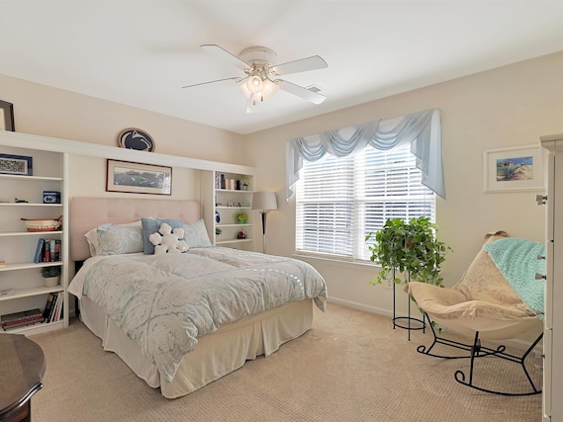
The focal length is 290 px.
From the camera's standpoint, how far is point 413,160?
11.0 feet

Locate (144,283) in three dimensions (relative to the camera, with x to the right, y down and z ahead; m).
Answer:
(-1.04, 0.55, 2.17)

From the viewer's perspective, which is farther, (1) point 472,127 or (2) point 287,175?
(2) point 287,175

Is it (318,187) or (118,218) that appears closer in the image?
(118,218)

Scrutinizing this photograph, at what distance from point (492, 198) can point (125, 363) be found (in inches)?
140

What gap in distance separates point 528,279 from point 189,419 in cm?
251

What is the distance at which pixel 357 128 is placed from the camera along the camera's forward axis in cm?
367

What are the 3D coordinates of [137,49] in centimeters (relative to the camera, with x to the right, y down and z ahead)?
(-121, -135, 239)

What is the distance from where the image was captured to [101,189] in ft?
11.5

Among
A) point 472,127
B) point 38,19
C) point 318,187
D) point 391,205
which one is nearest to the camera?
point 38,19

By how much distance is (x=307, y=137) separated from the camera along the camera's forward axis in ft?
13.7

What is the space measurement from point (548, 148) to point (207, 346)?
2.22 m

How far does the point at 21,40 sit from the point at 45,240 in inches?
73.7

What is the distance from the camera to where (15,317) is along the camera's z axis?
108 inches

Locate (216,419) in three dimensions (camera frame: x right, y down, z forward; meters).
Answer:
(-0.39, 1.24, 1.72)

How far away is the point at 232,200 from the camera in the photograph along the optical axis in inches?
194

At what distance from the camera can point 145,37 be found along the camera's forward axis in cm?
222

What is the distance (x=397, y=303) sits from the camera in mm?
3403

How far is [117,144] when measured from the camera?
3.63 m

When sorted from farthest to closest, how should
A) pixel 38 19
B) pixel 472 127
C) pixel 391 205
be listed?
1. pixel 391 205
2. pixel 472 127
3. pixel 38 19

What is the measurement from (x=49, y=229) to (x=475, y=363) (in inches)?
164

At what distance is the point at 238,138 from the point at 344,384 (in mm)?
4091
